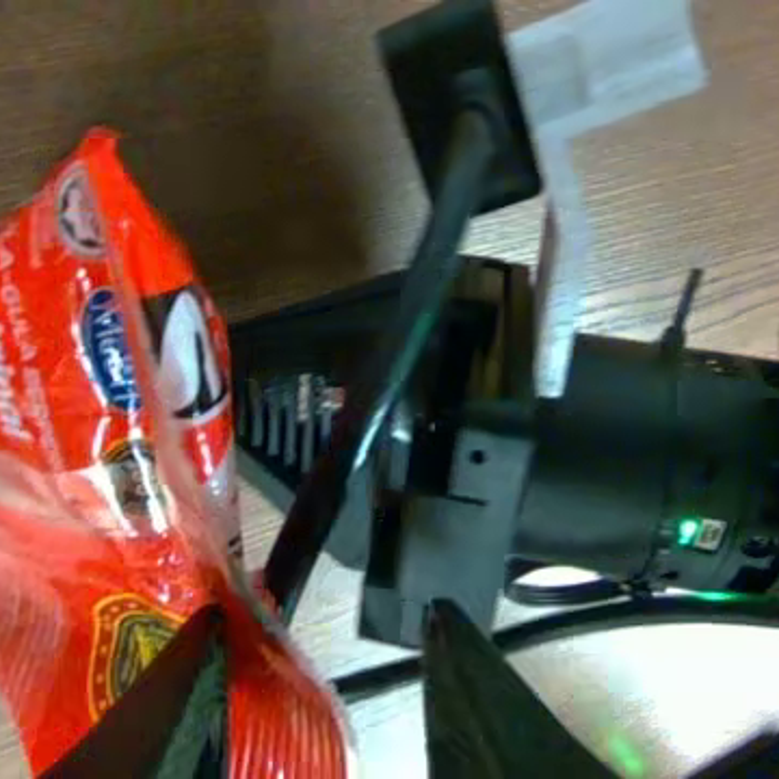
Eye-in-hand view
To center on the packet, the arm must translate left.
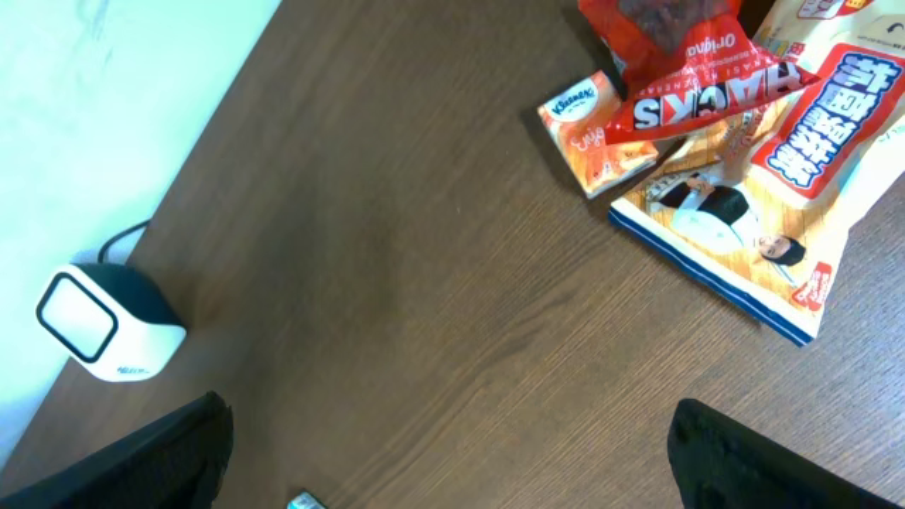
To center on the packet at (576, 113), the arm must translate right.
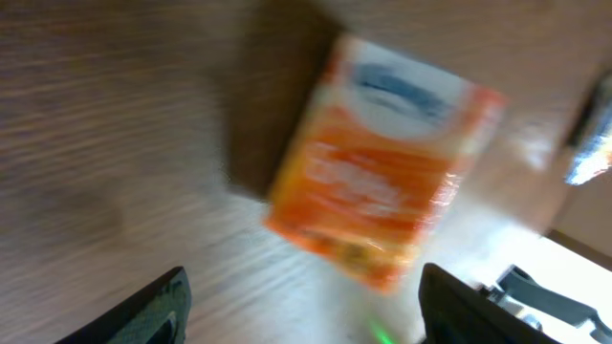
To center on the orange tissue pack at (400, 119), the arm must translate right.
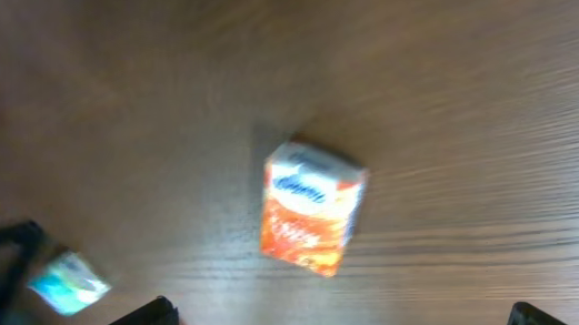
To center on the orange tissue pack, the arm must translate left.
